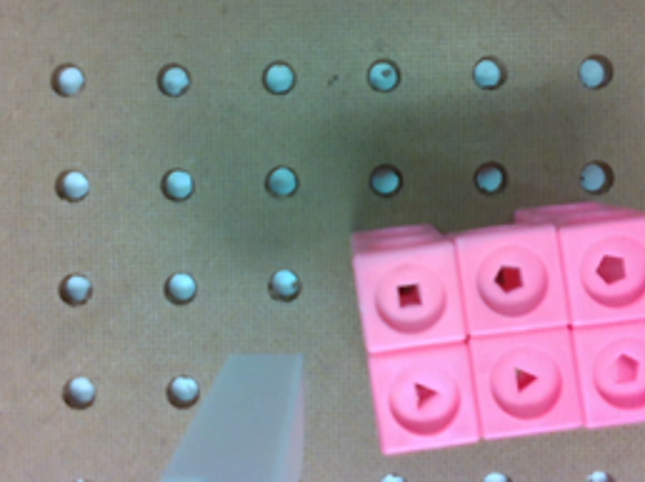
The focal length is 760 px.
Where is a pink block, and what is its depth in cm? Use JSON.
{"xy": [523, 370], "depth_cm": 14.8}
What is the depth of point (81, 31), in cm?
18.4
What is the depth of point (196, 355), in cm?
18.7
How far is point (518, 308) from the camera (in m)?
0.147
